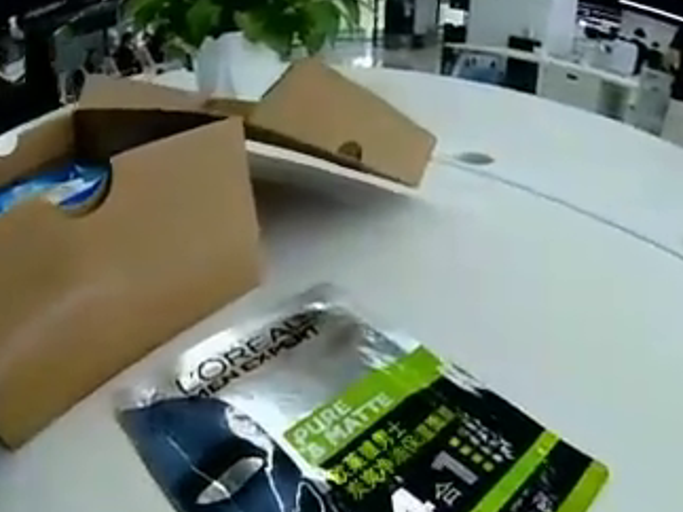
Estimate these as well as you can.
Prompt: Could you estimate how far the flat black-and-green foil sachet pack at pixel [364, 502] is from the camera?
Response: Looks like 122 millimeters.

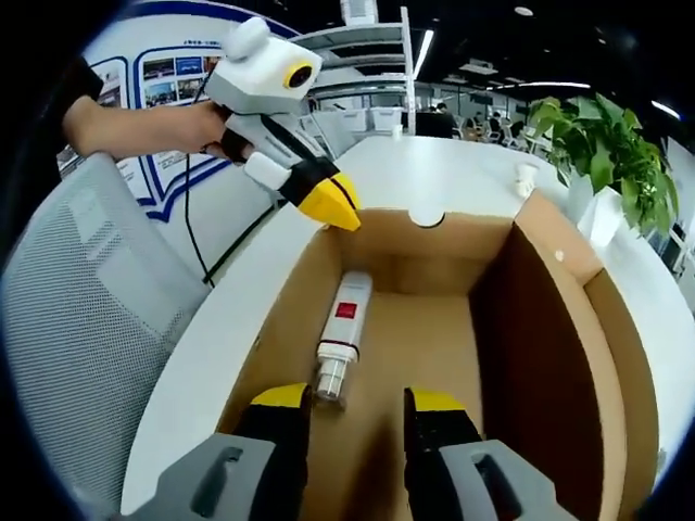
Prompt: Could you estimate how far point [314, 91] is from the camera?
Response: Looks like 1678 millimeters.

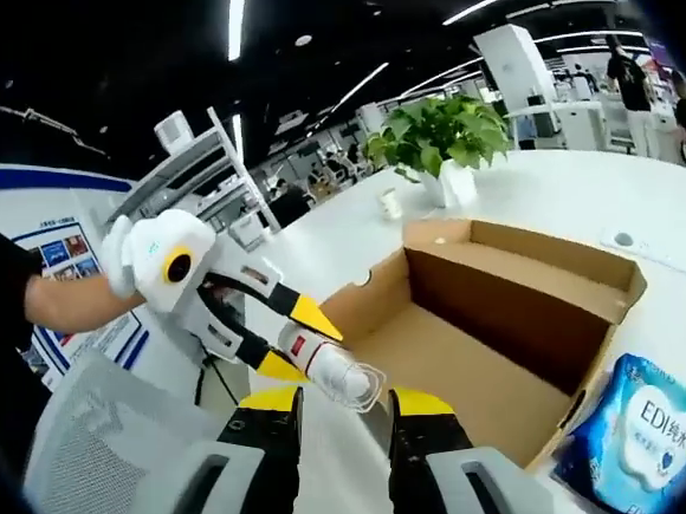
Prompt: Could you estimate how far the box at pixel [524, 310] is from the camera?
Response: Looks like 180 millimeters.

